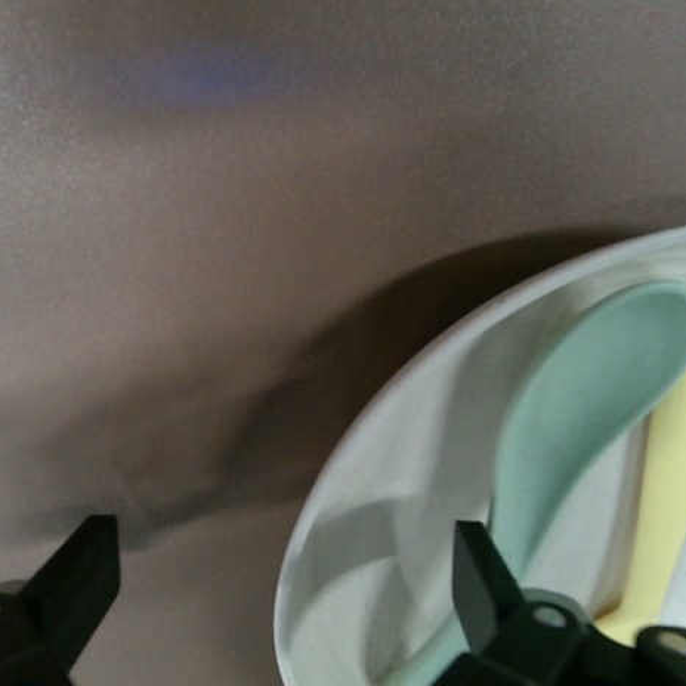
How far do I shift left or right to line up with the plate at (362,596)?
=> right: 0.02 m
